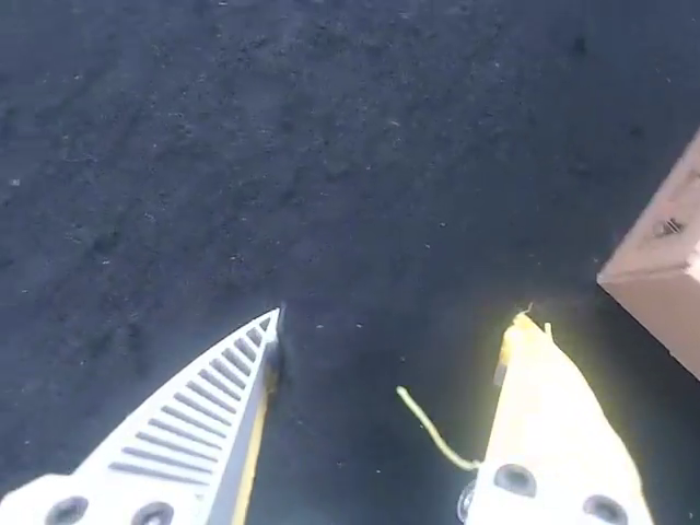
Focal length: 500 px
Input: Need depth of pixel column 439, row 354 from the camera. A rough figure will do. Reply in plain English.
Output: From the look of it, pixel column 439, row 354 is 8 inches from the camera.
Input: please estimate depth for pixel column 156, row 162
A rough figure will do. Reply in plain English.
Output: Pixel column 156, row 162 has a depth from the camera of 8 inches.
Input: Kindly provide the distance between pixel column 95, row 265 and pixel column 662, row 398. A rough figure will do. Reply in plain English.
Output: The distance separating pixel column 95, row 265 and pixel column 662, row 398 is roughly 10 inches.
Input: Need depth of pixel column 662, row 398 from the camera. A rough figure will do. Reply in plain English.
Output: The range from the camera to pixel column 662, row 398 is 9 inches.
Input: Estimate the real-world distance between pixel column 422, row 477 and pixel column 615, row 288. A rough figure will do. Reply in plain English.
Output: The distance of pixel column 422, row 477 from pixel column 615, row 288 is about 5 inches.
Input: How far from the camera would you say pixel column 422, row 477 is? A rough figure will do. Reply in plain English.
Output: Pixel column 422, row 477 sits 8 inches from the camera.
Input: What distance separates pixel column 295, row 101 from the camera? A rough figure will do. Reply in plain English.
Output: The scene depth at pixel column 295, row 101 is 9 inches.
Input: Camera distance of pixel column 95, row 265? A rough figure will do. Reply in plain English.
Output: The photo places pixel column 95, row 265 at a depth of 8 inches.
